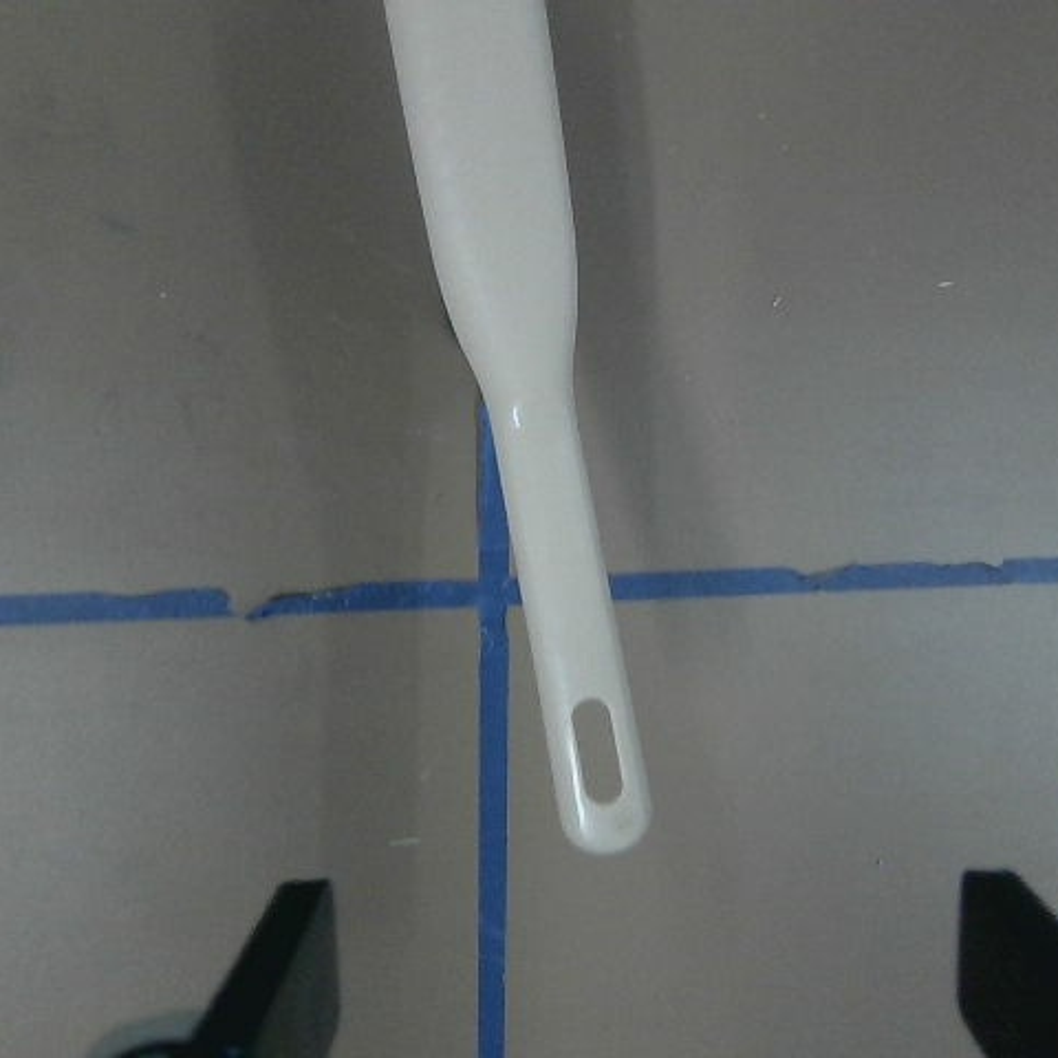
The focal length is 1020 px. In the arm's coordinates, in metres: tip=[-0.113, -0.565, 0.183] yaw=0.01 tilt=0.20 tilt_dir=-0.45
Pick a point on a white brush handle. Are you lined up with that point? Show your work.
White brush handle: pixel (470, 56)
Where the gripper would land: (538, 680)
Gap right in the image: about -0.010 m
Gap up in the image: about 0.156 m
Image right, in the arm's axes = (cos(yaw), sin(yaw)) = (cos(0.01), sin(0.01)) = (1.000, 0.010)
Image up, in the arm's axes = (-sin(yaw), cos(yaw)) = (-0.010, 1.000)
Move = gap right * image right + gap up * image up = -0.010 * (1.000, 0.010) + 0.156 * (-0.010, 1.000) = (-0.012, 0.156) m
New position = tip + move = (-0.113, -0.565) + (-0.012, 0.156) = (-0.125, -0.409) m
Distance to move = sqrt((-0.012)^2 + 0.156^2) = 0.156 m
Lined up (within 0.02 m)? 0.156 >= 0.02, so no
